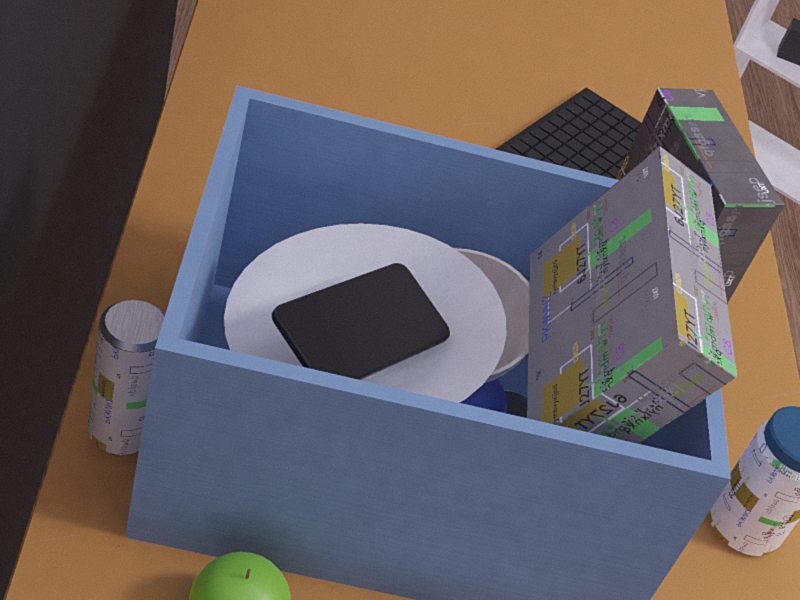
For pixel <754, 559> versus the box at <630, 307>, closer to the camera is the box at <630, 307>.
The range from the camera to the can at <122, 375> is 40.1 inches.
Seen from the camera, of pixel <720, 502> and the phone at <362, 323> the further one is pixel <720, 502>.
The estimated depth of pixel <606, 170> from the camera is 58.7 inches.
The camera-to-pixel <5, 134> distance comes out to 42.5 inches.
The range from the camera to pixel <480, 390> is 43.0 inches.
